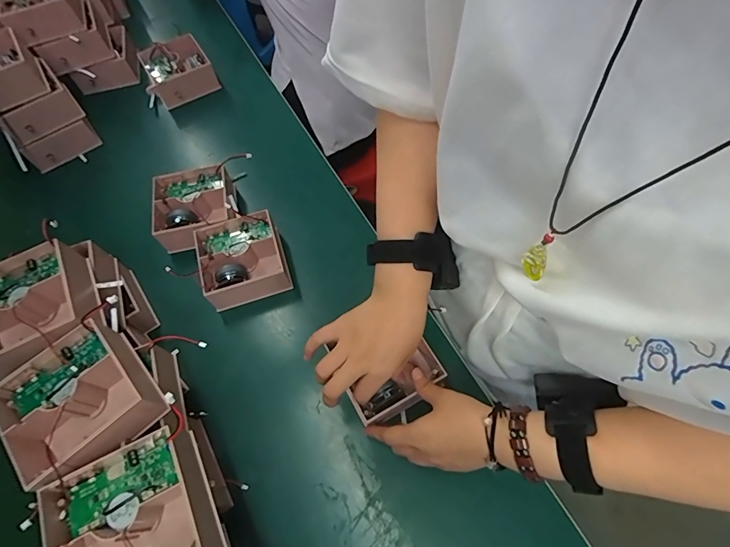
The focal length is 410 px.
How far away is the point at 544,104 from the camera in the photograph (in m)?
0.193

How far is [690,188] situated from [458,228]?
16.3 centimetres

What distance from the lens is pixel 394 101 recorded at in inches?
13.10

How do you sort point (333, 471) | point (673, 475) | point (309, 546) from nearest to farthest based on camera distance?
point (673, 475), point (309, 546), point (333, 471)

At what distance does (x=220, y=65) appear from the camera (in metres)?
0.748

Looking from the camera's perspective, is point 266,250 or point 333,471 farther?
point 266,250

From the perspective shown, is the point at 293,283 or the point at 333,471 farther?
the point at 293,283

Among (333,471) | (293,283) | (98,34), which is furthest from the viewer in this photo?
(98,34)

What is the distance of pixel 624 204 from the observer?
0.604 ft

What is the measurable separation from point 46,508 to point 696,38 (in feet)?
1.529

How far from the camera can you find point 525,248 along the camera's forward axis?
27.0 centimetres

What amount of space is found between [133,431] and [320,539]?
8.18 inches

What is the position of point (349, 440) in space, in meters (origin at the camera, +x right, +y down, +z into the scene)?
(-0.016, 0.185, 0.456)

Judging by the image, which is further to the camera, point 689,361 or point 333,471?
point 333,471

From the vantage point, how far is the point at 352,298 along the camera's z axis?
921 millimetres

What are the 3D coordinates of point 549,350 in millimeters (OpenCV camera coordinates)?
(167, 69, 368)

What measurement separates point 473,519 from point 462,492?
0.025 metres

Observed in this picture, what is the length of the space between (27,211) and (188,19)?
50.7 cm

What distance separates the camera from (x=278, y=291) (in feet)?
1.760

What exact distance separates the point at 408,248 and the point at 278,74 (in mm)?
667

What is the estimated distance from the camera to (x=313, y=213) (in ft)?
2.885

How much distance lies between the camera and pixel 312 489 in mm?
436

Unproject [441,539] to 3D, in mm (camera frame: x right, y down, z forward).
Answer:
(76, 264, 404)
